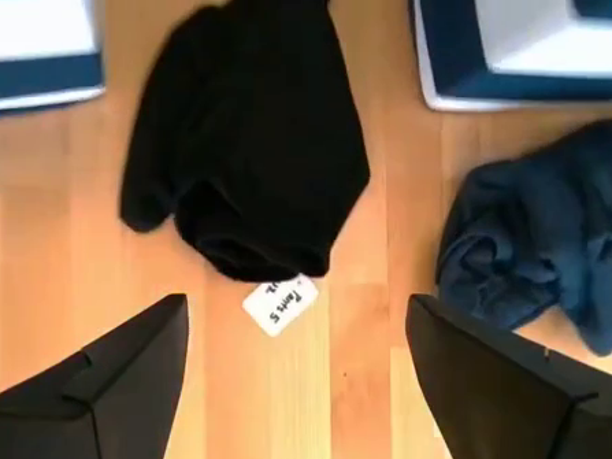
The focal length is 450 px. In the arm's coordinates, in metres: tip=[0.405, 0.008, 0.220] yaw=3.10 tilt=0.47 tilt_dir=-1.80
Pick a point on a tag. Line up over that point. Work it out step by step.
Tag: at (279, 303)
Spot straight below the gripper: (243, 302)
Offset right in the image ≈ 0.028 m
Offset up in the image ≈ -0.001 m
Image right, in the arm's axes = (cos(yaw), sin(yaw)) = (cos(3.10), sin(3.10)) = (-0.999, 0.042)
Image up, in the arm's axes = (-sin(yaw), cos(yaw)) = (-0.042, -0.999)
Move = offset right × image right + offset up × image up = 0.028 × (-0.999, 0.042) + (-0.001) × (-0.042, -0.999) = (-0.028, 0.002) m
Target = tip + move = (0.405, 0.008) + (-0.028, 0.002) = (0.377, 0.010) m
Length of the move = √((-0.028)² + 0.002²) = 0.028 m
Lined up before the move (within 0.02 m)? 0.028 ≥ 0.02, so no
